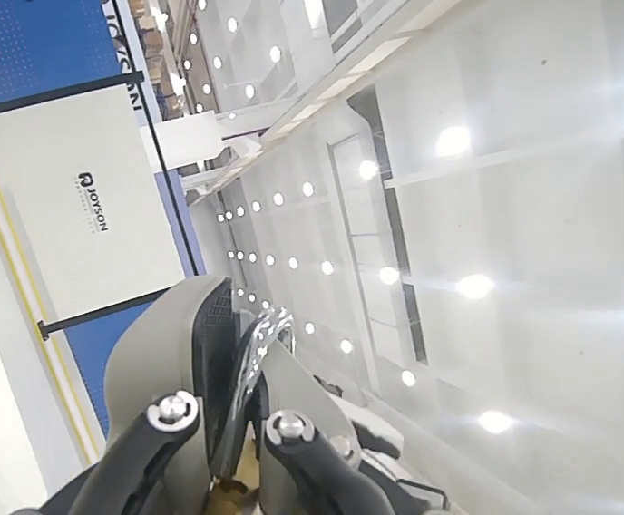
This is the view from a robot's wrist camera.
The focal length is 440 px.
**Point 497,499 and point 317,258: which is further from the camera?**
point 317,258

**What's the camera-distance offset of point 492,165 beyond point 151,295? No need to be exact. Don't use digits.**
three hundred seventy centimetres

**need distance point 622,463 to point 492,165
No need to be exact. Don't use digits.**
four hundred fifty-three centimetres

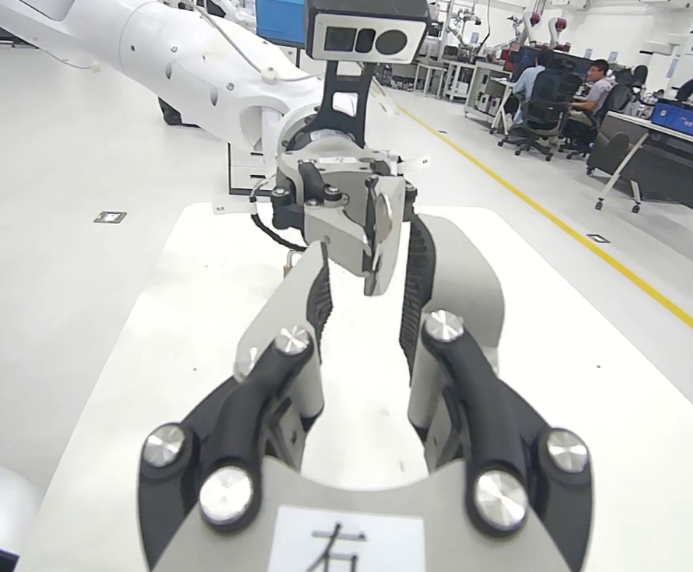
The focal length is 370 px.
**Point 613,384 and point 519,78: which is further from the camera?**
point 519,78

**What's the camera-distance offset of point 90,91 beyond point 148,128? No need to be exact. Don't use digits.**
seventy-six centimetres

**need distance point 613,384 to point 267,561
No need to be exact. Don't use digits.**
forty-six centimetres

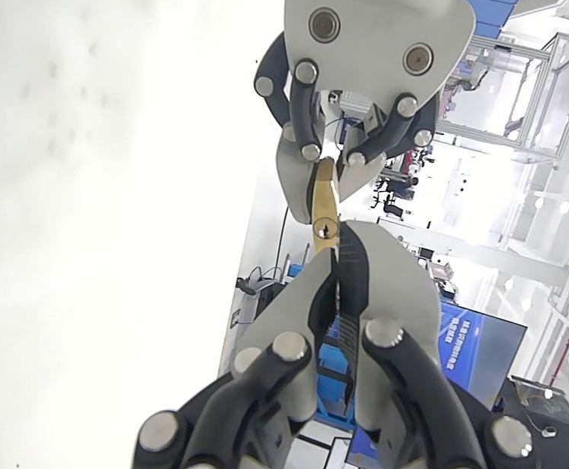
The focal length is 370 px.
**The lock located at 324,219 and point 559,214: which is further from the camera?**
point 559,214

**What's the camera-distance offset of point 496,251 beyond point 139,394? No need to be exact. Don't use digits.**
five hundred seventy-five centimetres

**need distance the lock located at 324,219 to point 446,203
No need to be exact. Don't use digits.**
seven hundred seventy-one centimetres

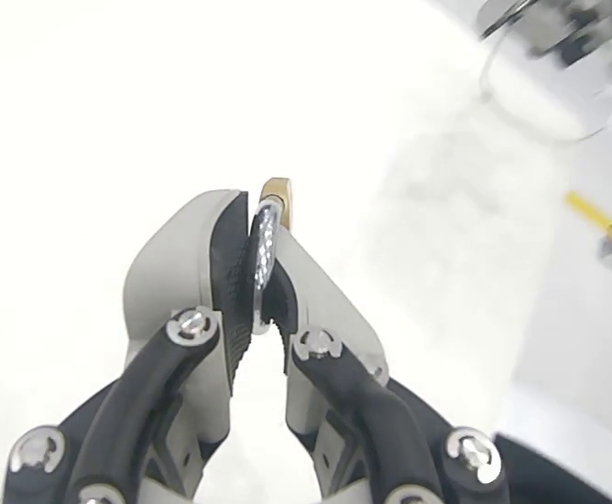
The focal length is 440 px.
**The silver shackle located at 260,250 and point 8,156: which is further from the camera?**
point 8,156

**What's the camera-distance offset of point 429,276 beyond point 60,273? No need to be exact. Don't use digits.**
thirteen centimetres

**need distance the silver shackle located at 260,250 to point 485,241
No need to be exact. Don't use digits.**
forty-one centimetres

